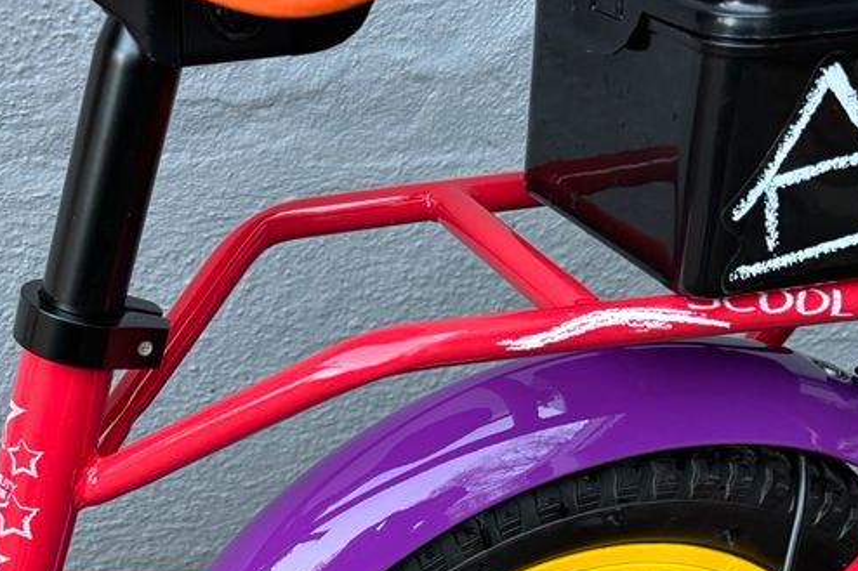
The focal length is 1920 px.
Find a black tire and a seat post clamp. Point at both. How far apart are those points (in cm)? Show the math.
Black tire: at (497, 552), depth ~ 67.6 cm
Seat post clamp: at (91, 334), depth ~ 63.5 cm
Difference in the image plane ~ 15.9 cm
Depth difference = 67.6 - 63.5 = 4.1 cm
Straight-line distance = sqrt(difference in the image plane**2 + depth difference**2) = sqrt(15.9**2 + 4.1**2) = 16.4 cm
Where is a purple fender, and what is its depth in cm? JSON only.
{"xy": [469, 481], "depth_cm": 66.6}
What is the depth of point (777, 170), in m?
0.59
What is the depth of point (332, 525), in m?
0.68
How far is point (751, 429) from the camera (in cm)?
67.7
